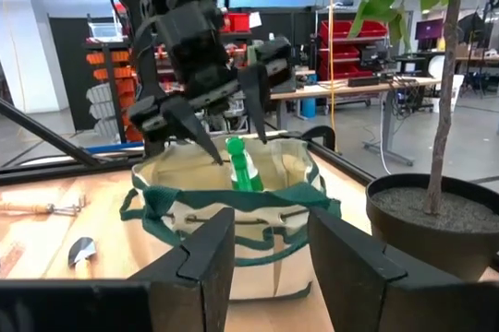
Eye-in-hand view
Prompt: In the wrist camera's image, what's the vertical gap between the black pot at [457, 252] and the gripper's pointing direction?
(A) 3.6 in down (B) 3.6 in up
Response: A

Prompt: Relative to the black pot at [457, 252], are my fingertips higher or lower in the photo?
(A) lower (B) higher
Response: B

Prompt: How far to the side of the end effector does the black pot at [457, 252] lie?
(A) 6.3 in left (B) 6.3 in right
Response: B

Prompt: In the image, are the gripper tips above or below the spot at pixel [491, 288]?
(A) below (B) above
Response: B

